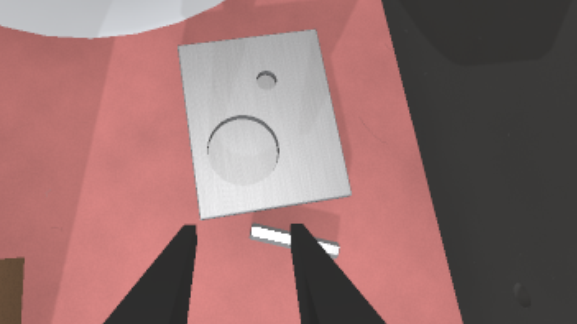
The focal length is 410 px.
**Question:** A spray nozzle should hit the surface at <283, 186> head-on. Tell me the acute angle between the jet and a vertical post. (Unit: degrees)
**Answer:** 0

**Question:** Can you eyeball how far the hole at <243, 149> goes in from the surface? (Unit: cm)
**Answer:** 0.6

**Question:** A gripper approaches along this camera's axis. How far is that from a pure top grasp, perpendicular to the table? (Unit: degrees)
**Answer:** 14

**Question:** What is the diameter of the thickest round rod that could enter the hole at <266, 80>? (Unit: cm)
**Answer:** 0.9

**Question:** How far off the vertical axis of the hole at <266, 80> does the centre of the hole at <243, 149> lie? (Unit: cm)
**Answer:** 3.3

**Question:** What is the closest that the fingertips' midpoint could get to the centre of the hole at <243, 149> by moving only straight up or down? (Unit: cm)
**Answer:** 3.4

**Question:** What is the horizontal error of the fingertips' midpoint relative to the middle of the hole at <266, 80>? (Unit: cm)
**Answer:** 6.7

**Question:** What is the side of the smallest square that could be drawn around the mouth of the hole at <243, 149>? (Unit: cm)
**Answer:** 3.1

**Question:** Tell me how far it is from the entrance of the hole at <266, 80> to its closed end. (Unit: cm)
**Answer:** 0.5

